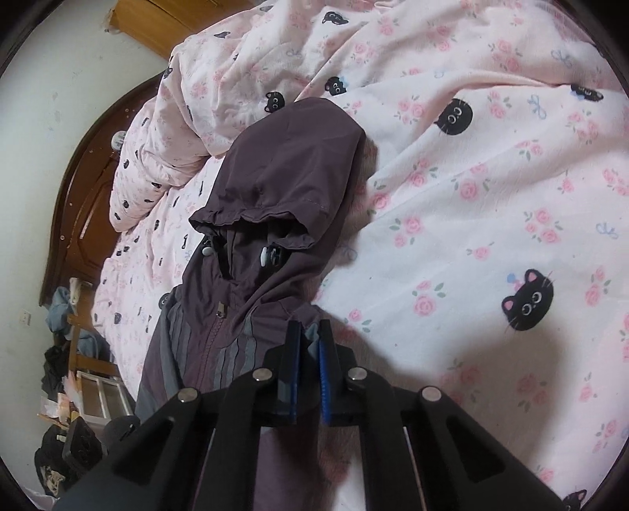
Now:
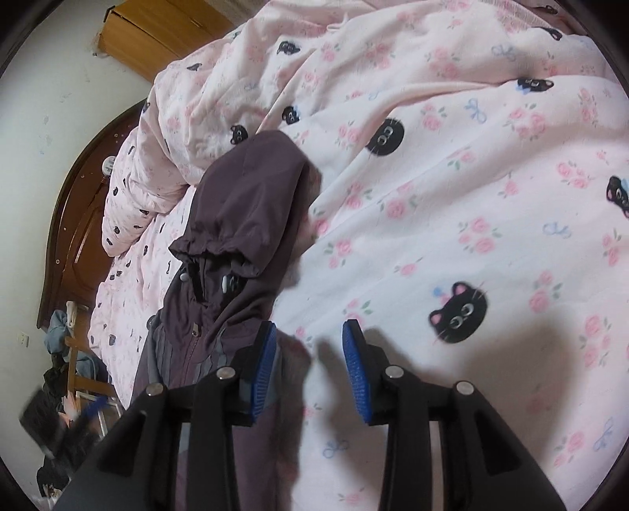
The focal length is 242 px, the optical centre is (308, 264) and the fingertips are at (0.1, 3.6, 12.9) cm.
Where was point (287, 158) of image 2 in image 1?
[344, 124]
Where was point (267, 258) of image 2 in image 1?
[324, 228]
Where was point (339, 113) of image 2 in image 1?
[399, 86]
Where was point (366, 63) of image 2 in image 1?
[426, 42]
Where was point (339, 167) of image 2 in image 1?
[401, 141]
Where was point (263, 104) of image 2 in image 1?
[306, 72]
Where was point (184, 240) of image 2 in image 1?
[208, 210]
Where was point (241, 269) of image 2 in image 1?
[284, 241]
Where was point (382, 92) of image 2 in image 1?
[448, 72]
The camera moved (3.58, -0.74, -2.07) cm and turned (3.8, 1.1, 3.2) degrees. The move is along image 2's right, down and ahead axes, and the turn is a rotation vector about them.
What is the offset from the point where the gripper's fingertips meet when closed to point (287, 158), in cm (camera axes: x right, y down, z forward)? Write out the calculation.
In image 1: (344, 124)
Lens distortion: too large to triangulate
Estimated depth ≈ 18.7 cm
Right of the camera ≈ -1.7 cm
Down from the camera ≈ -8.7 cm
Offset = (right, down, depth) - fingertips = (-1.7, -8.7, 18.7) - (0.1, 3.6, 12.9) = (-1.8, -12.3, 5.8) cm
Between the fingers? no
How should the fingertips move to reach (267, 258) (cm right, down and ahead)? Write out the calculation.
In image 1: (324, 228)
Lens distortion: small
With the camera's turn undone = (324, 228) rotated by (-3.8, -1.1, -3.2) degrees = (318, 244)
Parallax in x = 318 - 267 = 51 px
Pixels from centre = 318 - 308 = 10 px
Depth = (focal length × move right - pixels from centre × move ahead) / parallax = (242 × 3.58 - 10 × (-2.07)) / 51 = (866.36 - (-20.7)) / 51 = 887.06 / 51 = 17.4 cm
Right of the camera = (x - centre x) × depth / focal length = (267 - 308) × 17.4 / 242 = -2.9 cm
Down from the camera = (y - centre y) × depth / focal length = (258 - 264) × 17.4 / 242 = -0.4 cm
Offset = (right, down, depth) - fingertips = (-2.9, -0.4, 17.4) - (0.1, 3.6, 12.9) = (-3.0, -4.0, 4.5) cm
Between the fingers? no
